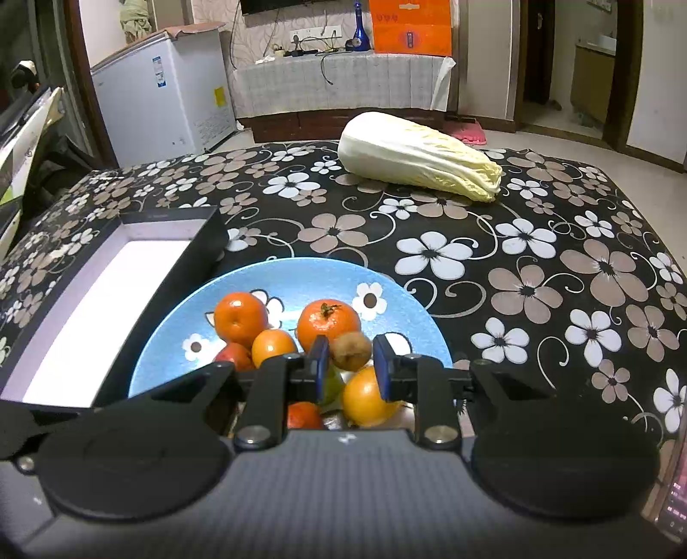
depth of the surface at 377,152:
0.35 m
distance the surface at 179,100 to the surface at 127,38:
1.06 m
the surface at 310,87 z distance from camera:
1.54 m
